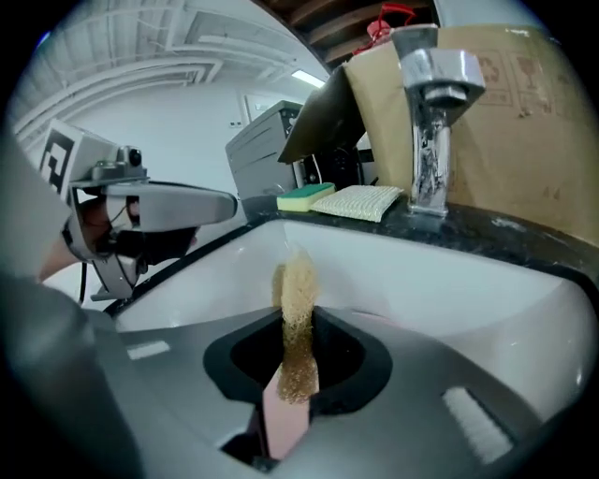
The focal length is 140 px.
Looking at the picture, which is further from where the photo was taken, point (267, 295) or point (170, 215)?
point (267, 295)

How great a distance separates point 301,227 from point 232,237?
0.107 metres

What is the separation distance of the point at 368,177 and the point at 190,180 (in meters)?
1.993

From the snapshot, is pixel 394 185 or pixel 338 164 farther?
pixel 338 164

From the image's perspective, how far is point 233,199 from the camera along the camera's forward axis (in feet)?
0.367

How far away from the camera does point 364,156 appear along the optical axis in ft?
3.005

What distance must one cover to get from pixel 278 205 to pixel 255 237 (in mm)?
65

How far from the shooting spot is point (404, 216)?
13.4 cm

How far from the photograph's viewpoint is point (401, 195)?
0.187 meters

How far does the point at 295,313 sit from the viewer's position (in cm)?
8.8

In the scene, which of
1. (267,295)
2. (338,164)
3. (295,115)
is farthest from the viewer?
(338,164)

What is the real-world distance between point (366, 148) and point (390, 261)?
1.067m

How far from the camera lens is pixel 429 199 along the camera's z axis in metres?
0.122

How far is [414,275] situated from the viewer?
0.415 feet

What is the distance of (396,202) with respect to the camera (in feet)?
0.560

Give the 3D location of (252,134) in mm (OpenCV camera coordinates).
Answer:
(-207, -430, 497)

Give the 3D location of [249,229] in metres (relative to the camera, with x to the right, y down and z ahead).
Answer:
(-0.083, -0.011, 0.216)
